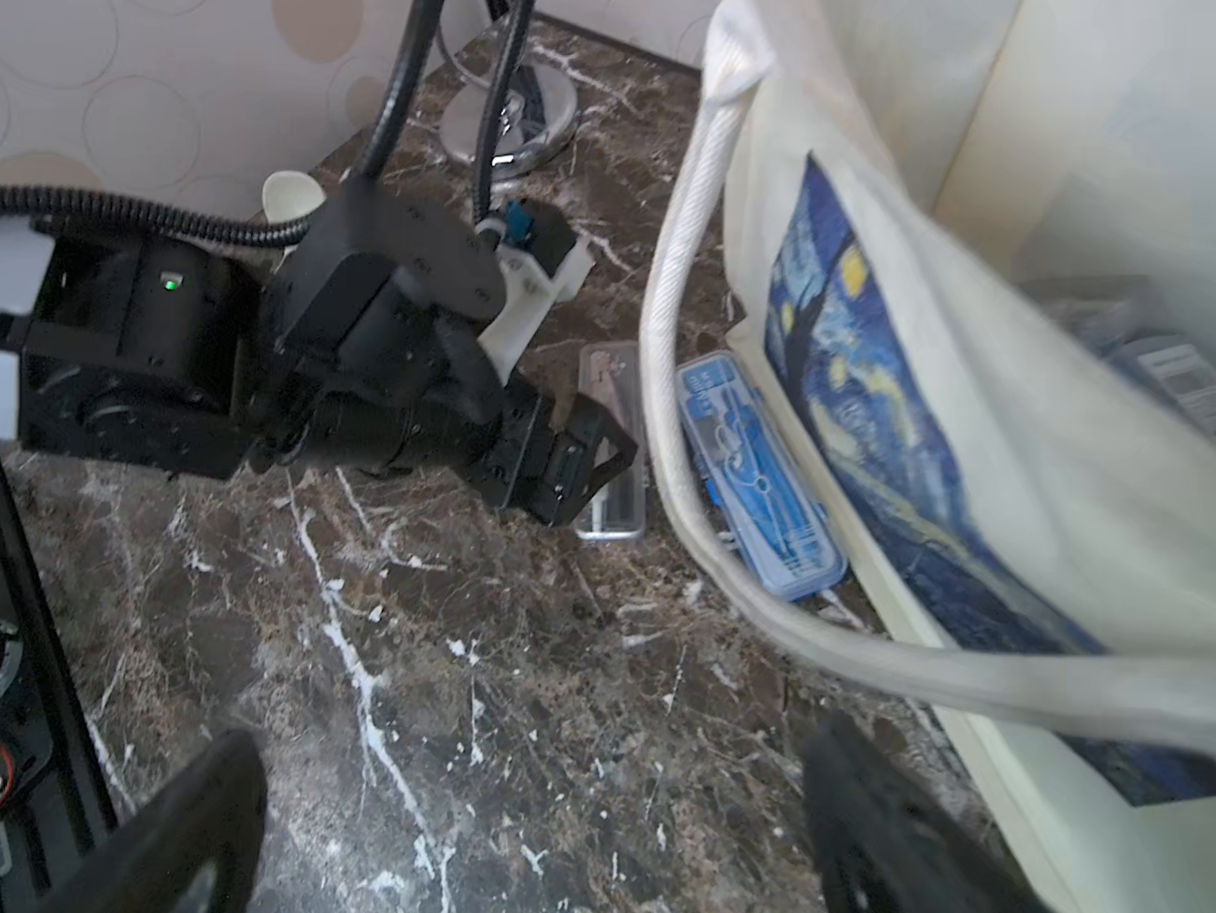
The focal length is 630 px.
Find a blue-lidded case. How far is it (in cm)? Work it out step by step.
Position in the image: (791, 553)
Opposite edges: (691, 363), (812, 592)
Span in the image = √((812 − 691)² + (592 − 363)²) = 259 px
Actual span ≈ 15.5 cm
Distance from the camera = focal length × actual span / span in the image = 630 × 15.5 / 259 = 37.7 cm
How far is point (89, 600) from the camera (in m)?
0.479
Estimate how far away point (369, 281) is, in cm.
21.5
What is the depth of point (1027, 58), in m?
0.283
